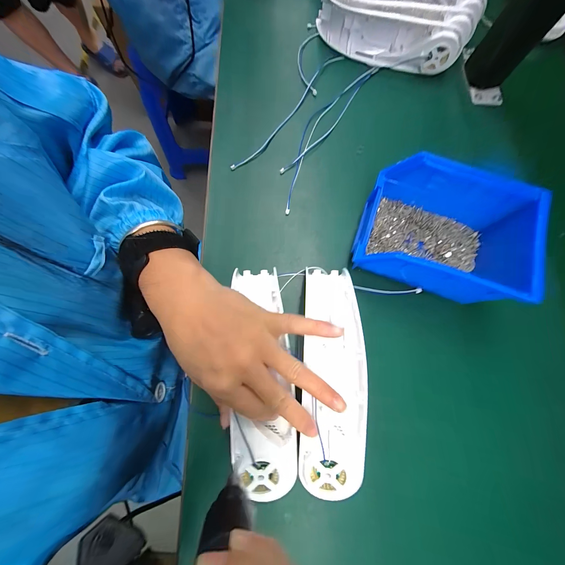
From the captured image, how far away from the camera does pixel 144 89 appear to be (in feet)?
2.393

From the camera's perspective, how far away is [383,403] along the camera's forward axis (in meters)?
0.522

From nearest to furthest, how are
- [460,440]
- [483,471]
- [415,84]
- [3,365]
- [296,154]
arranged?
[3,365]
[296,154]
[415,84]
[483,471]
[460,440]

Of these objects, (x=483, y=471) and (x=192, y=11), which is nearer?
(x=483, y=471)

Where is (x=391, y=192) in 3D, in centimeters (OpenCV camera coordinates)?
(11.9, -9.7, 26.6)

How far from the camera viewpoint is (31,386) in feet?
0.463

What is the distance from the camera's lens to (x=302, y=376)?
0.576 feet

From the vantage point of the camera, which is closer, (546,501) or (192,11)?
(546,501)

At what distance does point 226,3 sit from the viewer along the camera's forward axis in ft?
1.256

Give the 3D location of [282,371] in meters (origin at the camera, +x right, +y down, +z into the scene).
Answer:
(0.000, 0.064, 0.174)

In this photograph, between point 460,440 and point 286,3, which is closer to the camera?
point 286,3

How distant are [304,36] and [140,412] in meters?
0.527

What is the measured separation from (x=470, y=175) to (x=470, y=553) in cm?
48.4

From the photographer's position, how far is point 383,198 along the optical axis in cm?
27.3

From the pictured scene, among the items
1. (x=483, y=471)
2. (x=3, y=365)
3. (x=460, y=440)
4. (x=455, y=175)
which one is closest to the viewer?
(x=3, y=365)

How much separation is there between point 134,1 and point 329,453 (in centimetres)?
87.7

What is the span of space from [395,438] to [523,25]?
617 millimetres

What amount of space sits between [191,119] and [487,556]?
151.7 centimetres

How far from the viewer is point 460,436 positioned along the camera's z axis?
438mm

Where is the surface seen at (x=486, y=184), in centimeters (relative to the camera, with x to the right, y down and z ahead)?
(18.7, -8.9, 22.4)

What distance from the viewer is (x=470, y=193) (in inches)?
9.33

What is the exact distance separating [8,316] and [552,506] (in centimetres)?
64.0

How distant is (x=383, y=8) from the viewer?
0.304 meters
